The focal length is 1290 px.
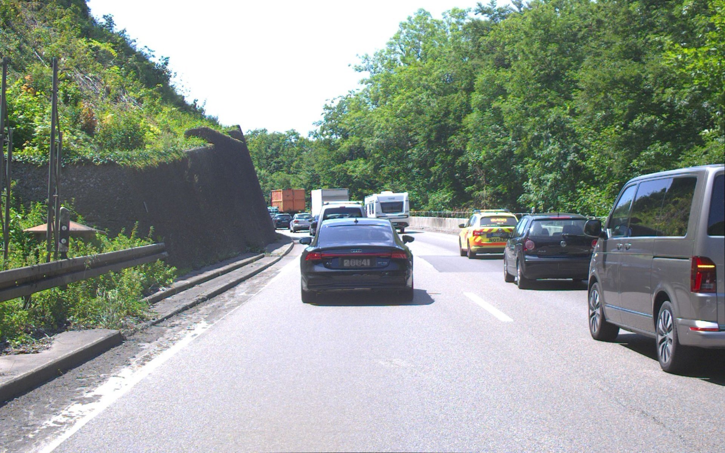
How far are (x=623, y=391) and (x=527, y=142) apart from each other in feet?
200

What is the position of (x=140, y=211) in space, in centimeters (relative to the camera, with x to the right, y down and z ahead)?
(-422, -21, 2489)

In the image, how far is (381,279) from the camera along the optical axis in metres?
20.3

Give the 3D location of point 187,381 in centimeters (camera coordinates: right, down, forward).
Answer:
(-158, 145, 1184)

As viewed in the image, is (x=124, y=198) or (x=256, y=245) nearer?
(x=124, y=198)

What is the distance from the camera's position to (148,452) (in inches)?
329

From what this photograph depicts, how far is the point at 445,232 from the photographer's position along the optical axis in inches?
3122

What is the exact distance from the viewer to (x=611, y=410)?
10074 millimetres

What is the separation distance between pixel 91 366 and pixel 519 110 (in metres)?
60.1

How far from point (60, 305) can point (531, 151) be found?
59209 mm

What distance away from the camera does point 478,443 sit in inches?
343

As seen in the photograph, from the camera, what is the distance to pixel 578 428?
30.6 ft

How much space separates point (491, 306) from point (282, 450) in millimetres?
12597

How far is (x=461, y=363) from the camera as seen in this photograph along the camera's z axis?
13.0m

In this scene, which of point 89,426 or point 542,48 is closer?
point 89,426

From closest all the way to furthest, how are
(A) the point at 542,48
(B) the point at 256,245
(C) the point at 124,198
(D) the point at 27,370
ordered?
(D) the point at 27,370
(C) the point at 124,198
(B) the point at 256,245
(A) the point at 542,48

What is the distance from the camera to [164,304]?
20.3 m

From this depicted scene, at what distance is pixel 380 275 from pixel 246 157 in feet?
113

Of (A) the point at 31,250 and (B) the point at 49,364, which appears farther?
(A) the point at 31,250

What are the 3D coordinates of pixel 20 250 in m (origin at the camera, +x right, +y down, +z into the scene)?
(-4.76, 0.39, 18.11)

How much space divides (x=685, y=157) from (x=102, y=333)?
149 feet

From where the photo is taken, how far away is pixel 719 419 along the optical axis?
978 centimetres

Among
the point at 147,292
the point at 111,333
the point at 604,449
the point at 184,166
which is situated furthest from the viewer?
the point at 184,166
